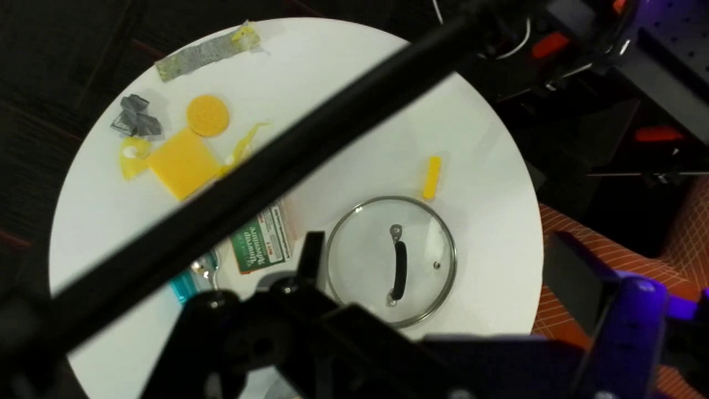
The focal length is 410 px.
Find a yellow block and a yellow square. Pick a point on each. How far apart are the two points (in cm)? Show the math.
Yellow block: at (434, 161), depth ~ 50.8 cm
Yellow square: at (183, 164), depth ~ 47.6 cm
Gap across the image ~ 30.0 cm
Depth gap = 50.8 - 47.6 = 3.2 cm
Distance = sqrt(gap across the image**2 + depth gap**2) = sqrt(30.0**2 + 3.2**2) = 30.2 cm
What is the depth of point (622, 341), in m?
0.086
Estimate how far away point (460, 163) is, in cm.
52.0
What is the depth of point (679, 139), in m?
0.533
